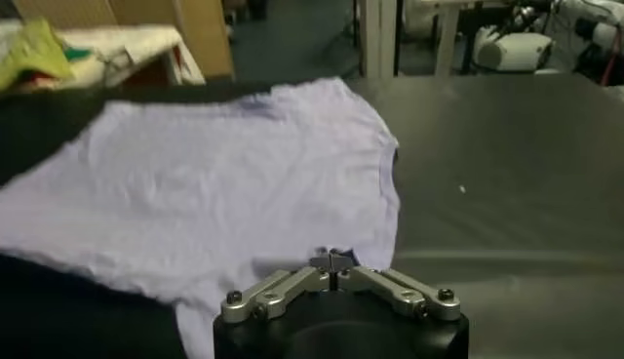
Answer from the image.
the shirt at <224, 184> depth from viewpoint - 17.4 in
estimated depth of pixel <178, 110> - 25.0 in
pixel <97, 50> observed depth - 44.0 in
